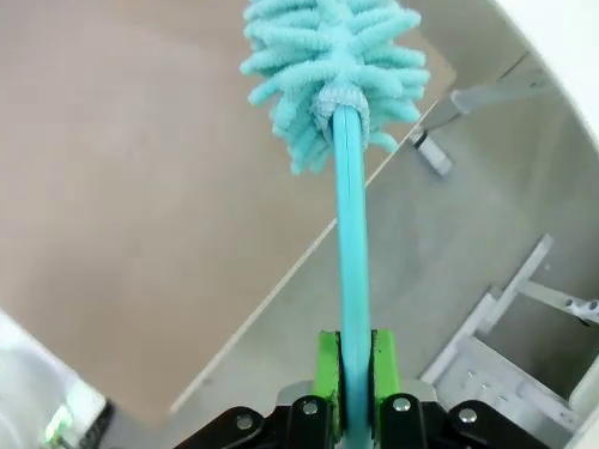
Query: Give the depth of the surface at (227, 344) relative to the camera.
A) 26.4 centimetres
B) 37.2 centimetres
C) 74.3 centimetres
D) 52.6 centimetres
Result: D)
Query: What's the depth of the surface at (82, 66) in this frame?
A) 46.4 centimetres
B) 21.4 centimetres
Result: A)
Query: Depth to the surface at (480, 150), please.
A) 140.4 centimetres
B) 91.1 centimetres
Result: A)
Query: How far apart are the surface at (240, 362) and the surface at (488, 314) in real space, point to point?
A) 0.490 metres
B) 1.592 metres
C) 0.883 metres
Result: C)
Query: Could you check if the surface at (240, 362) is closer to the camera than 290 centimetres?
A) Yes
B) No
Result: A)
